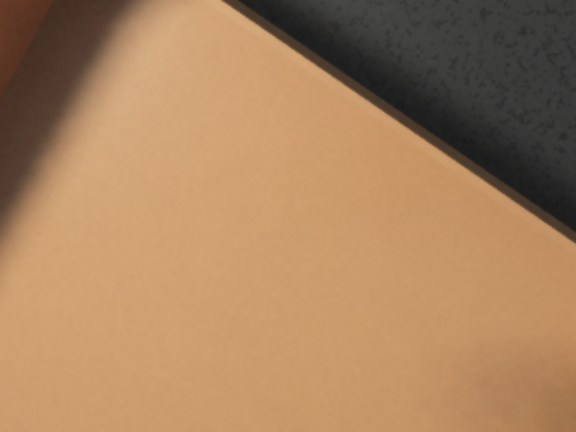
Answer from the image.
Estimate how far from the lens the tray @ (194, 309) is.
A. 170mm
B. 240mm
B

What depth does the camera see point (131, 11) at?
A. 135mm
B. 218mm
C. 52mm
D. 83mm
B

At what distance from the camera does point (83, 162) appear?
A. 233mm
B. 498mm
A

